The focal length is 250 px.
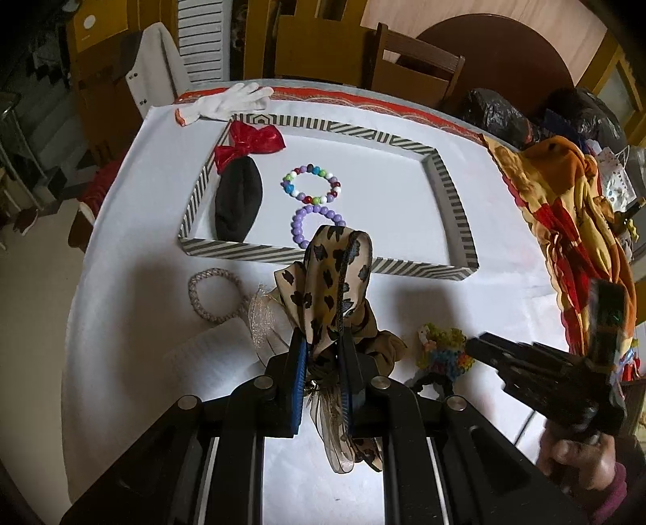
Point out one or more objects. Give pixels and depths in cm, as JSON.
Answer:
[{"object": "striped tray", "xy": [456, 210], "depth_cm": 30.5}, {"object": "leopard bow", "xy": [336, 279], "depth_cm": 10.9}, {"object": "white table", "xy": [121, 307], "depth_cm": 19.6}, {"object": "red bow", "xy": [250, 143], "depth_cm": 29.5}]

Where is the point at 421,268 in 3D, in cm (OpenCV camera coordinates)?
(10.4, -0.3, 25.1)

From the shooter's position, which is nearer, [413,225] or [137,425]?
[137,425]

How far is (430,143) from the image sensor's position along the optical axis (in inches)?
16.72

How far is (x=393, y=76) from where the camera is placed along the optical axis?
2.252ft

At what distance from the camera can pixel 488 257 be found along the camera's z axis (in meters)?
0.320

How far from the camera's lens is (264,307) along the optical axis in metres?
0.136

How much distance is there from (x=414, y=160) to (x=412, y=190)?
3.22 inches

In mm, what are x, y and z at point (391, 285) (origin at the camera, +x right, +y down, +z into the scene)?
(74, 15, 265)

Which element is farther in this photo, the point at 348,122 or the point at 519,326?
the point at 348,122

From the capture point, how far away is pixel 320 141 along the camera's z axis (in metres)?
0.345

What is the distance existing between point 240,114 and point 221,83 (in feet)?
0.820

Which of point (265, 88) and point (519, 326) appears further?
point (265, 88)

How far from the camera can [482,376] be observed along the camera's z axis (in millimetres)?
238

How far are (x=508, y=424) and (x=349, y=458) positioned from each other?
0.919 feet

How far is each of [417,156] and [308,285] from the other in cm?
36.2

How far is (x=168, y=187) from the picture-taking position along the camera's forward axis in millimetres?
267

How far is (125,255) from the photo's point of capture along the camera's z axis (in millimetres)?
219
